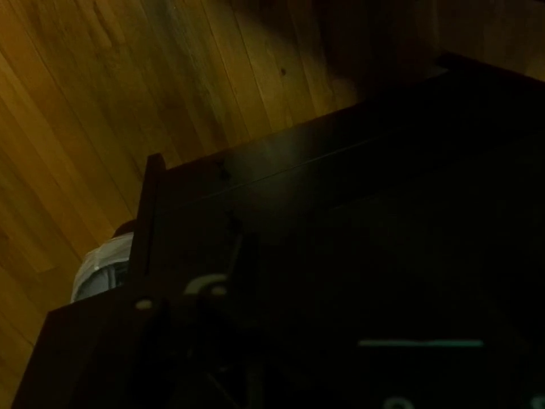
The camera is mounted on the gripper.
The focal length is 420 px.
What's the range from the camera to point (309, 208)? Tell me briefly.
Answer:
Roughly 727 mm from the viewpoint.
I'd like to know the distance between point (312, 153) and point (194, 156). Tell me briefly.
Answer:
Close to 390 mm.
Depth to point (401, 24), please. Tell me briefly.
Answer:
I'd estimate 1066 mm.
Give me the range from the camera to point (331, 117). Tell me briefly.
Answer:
Point (331, 117) sits about 1002 mm away.
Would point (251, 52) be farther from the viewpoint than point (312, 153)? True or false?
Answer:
true
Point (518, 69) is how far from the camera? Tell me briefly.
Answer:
About 1189 mm from the camera.
